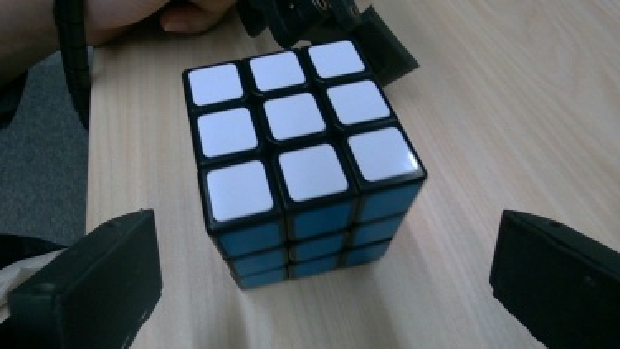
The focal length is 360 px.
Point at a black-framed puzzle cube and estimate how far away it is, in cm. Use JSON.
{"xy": [313, 172], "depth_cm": 8.9}
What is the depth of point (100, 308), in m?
0.064
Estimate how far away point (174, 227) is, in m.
0.146
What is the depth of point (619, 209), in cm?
14.7
